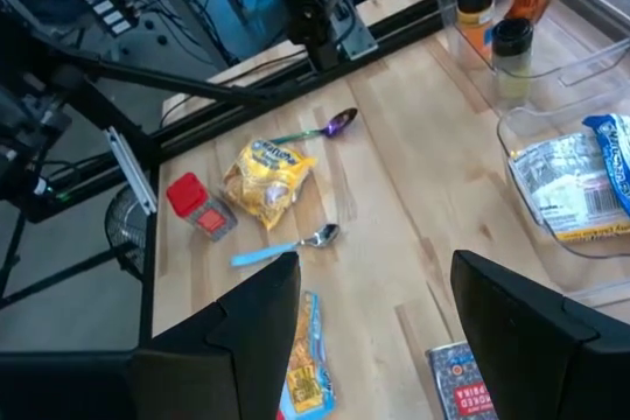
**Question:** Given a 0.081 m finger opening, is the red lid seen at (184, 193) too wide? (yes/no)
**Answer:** no

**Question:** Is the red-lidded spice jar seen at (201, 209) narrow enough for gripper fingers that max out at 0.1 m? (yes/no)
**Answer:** yes

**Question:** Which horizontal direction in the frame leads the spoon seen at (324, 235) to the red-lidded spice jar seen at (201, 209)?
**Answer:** left

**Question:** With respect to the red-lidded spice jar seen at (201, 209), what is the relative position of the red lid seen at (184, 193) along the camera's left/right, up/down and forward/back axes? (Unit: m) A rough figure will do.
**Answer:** 0.02 m left; 0.02 m up; 0.00 m forward

